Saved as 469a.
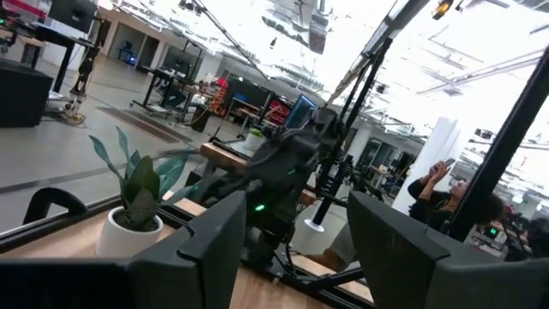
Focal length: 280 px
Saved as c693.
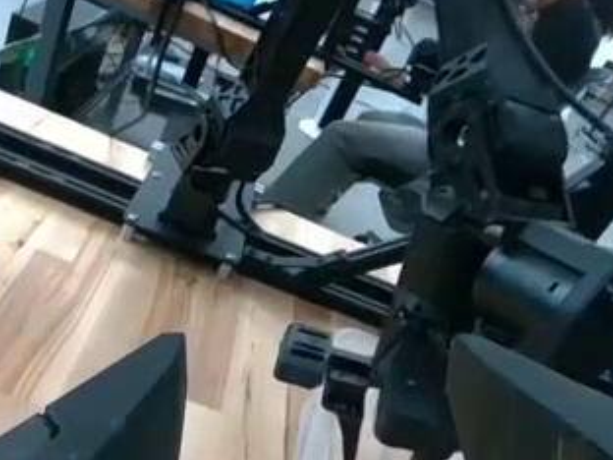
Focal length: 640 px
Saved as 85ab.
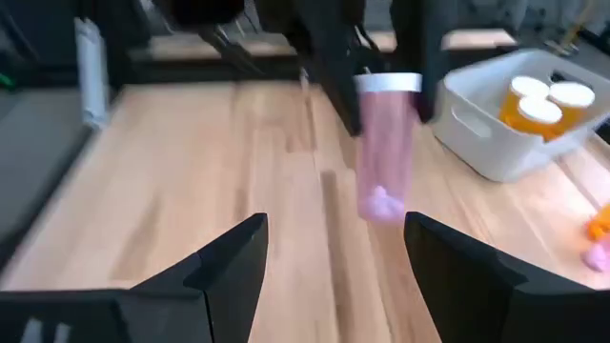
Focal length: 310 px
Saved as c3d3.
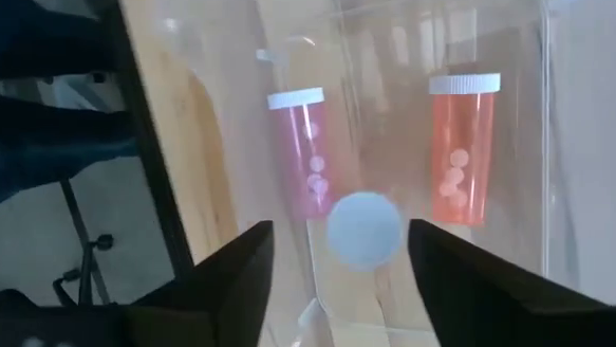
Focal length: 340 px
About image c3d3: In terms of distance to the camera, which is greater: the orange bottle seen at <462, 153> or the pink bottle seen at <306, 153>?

The pink bottle

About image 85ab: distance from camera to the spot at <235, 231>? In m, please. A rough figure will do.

0.1 m

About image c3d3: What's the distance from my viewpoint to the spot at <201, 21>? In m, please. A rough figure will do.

0.2 m

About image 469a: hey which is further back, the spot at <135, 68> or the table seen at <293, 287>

The spot at <135, 68>

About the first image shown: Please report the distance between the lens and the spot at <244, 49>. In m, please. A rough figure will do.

5.1 m

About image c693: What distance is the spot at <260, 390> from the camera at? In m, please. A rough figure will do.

0.5 m

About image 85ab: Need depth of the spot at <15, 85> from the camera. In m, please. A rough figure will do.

0.5 m

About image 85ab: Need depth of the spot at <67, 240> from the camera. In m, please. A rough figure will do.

0.3 m

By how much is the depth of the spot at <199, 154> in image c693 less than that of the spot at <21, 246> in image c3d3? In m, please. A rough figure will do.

0.7 m

